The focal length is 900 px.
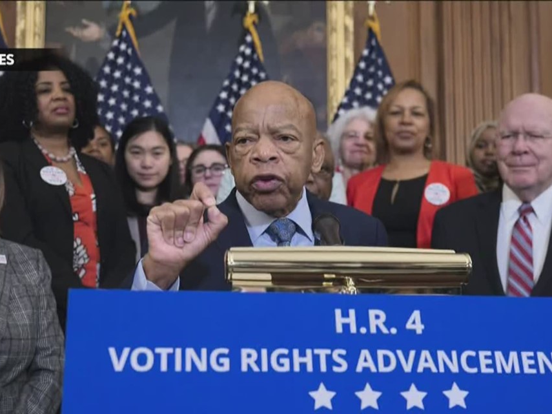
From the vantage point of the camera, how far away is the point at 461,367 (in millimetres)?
1440

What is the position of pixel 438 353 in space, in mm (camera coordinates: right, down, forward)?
(259, 234, 1445)

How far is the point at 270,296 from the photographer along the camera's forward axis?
4.73ft

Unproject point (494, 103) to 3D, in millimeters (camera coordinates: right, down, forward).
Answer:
(1788, -844, 7380)

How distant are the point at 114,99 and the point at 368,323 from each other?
5586 mm

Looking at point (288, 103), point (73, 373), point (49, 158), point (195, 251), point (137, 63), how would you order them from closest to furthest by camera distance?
1. point (73, 373)
2. point (195, 251)
3. point (288, 103)
4. point (49, 158)
5. point (137, 63)

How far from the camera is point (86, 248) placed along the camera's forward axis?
13.2 feet

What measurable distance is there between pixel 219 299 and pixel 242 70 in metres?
5.84

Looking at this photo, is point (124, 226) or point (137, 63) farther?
point (137, 63)

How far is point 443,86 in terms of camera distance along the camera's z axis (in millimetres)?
7469

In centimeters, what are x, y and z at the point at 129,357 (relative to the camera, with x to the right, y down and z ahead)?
(-23, 23, 139)

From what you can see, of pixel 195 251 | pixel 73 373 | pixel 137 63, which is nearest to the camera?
pixel 73 373

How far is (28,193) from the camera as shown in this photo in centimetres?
399

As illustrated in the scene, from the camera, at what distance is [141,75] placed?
6859 mm

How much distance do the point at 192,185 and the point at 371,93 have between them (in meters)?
2.32

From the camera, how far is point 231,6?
294 inches

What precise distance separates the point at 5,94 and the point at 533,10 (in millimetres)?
4887

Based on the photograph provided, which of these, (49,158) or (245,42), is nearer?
(49,158)

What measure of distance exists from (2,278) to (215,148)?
227 cm

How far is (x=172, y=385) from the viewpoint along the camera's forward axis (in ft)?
4.56

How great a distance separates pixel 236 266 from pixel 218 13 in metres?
6.09

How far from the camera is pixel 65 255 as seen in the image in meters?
3.92

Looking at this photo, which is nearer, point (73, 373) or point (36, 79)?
point (73, 373)
